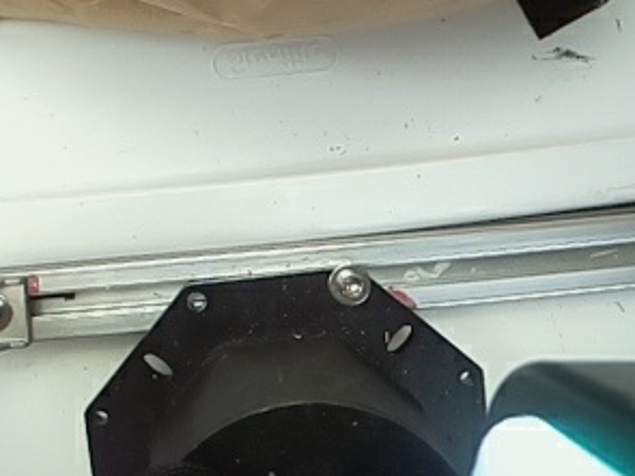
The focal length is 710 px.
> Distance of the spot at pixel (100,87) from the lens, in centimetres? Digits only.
27.9
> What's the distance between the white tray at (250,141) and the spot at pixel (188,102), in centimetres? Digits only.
3.0
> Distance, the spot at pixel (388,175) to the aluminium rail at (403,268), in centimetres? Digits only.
3.9
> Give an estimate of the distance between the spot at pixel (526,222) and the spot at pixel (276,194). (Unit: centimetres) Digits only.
10.5
